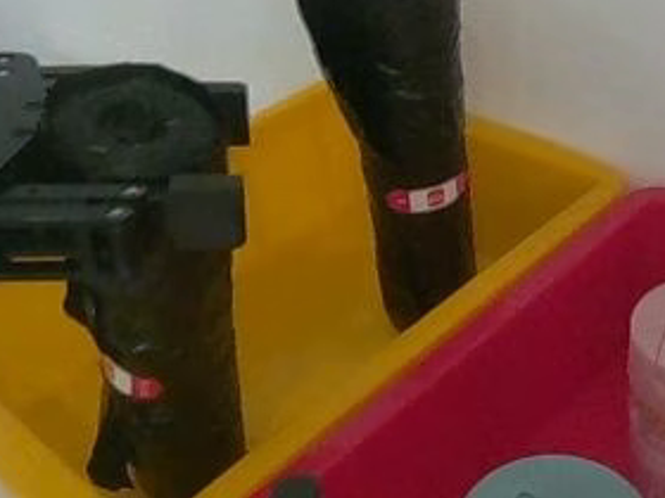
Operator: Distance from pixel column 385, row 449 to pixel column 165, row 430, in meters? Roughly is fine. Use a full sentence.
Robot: Between pixel column 165, row 430 and pixel column 385, row 449, the distance is 0.08 m.
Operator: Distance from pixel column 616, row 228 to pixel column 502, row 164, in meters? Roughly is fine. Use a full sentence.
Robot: Between pixel column 502, row 164 and pixel column 616, row 228, the distance is 0.08 m.
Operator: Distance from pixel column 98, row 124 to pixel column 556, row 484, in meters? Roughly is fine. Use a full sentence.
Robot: Between pixel column 556, row 484 and pixel column 98, row 124, the distance is 0.15 m.
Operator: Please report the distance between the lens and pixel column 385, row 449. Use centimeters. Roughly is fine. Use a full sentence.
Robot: Pixel column 385, row 449 is at a depth of 28 cm.
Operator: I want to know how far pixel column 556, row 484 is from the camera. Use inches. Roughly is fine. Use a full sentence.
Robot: In camera coordinates, pixel column 556, row 484 has a depth of 9 in.
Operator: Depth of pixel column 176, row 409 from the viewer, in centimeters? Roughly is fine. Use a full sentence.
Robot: The distance between the lens and pixel column 176, row 409 is 30 cm.
